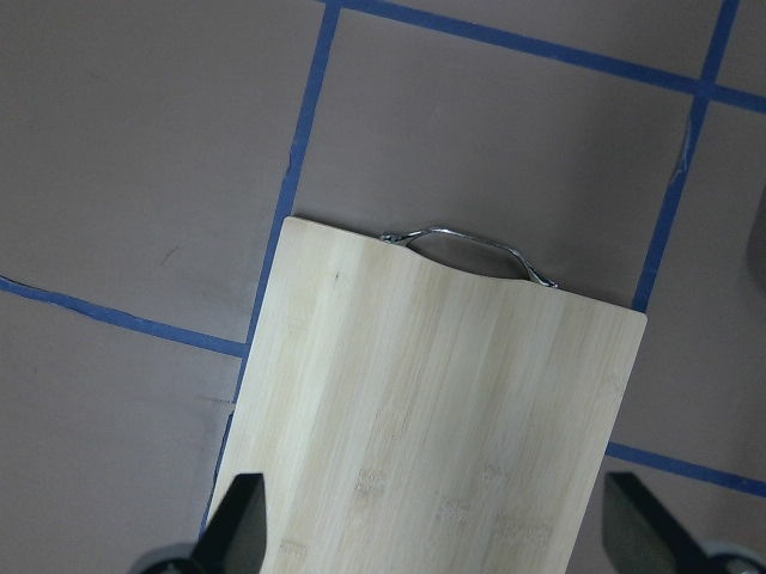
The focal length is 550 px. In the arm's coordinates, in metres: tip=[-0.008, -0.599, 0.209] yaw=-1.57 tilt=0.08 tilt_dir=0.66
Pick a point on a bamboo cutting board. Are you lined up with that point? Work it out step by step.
Bamboo cutting board: pixel (426, 411)
Where the gripper would land: (423, 362)
Gap right in the picture ≈ 0.002 m
Gap up in the picture ≈ -0.032 m
Picture right, in the arm's axes = (cos(yaw), sin(yaw)) = (cos(-1.57), sin(-1.57)) = (0.001, -1.000)
Picture up, in the arm's axes = (-sin(yaw), cos(yaw)) = (1.000, 0.001)
Move = gap right · picture right + gap up · picture up = 0.002 · (0.001, -1.000) + (-0.032) · (1.000, 0.001) = (-0.032, -0.002) m
Goal = tip + move = (-0.008, -0.599) + (-0.032, -0.002) = (-0.040, -0.601) m
Length of the move = √((-0.032)² + (-0.002)²) = 0.032 m
Lined up (within 0.02 m)? 0.032 ≥ 0.02, so no
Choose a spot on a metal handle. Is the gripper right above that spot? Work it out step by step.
Metal handle: pixel (391, 238)
Where the gripper would land: (423, 362)
Gap right in the picture ≈ -0.019 m
Gap up in the picture ≈ 0.081 m
Picture right, in the arm's axes = (cos(yaw), sin(yaw)) = (cos(-1.57), sin(-1.57)) = (0.001, -1.000)
Picture up, in the arm's axes = (-sin(yaw), cos(yaw)) = (1.000, 0.001)
Move = gap right · picture right + gap up · picture up = -0.019 · (0.001, -1.000) + 0.081 · (1.000, 0.001) = (0.081, 0.019) m
Goal = tip + move = (-0.008, -0.599) + (0.081, 0.019) = (0.073, -0.580) m
Length of the move = √(0.081² + 0.019²) = 0.083 m
Lined up (within 0.02 m)? 0.083 ≥ 0.02, so no
